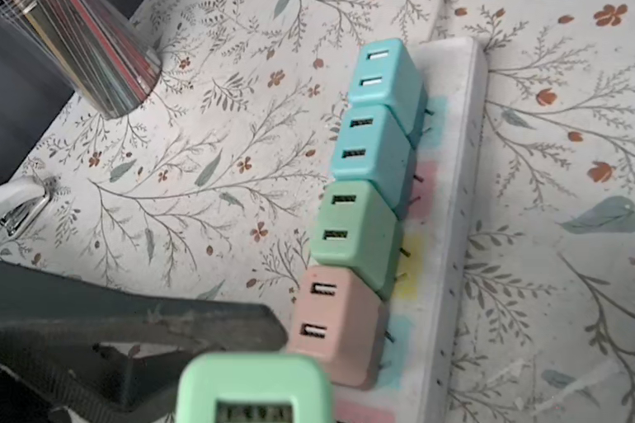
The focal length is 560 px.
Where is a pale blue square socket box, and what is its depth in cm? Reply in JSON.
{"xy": [376, 152], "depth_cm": 27.1}
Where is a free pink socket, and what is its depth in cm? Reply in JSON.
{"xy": [337, 320], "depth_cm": 23.7}
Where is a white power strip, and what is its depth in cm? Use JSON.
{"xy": [397, 412], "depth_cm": 25.0}
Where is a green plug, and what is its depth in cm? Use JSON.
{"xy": [354, 241], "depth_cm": 25.3}
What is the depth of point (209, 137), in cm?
47.4
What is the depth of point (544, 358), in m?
0.256
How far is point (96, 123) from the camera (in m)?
0.592
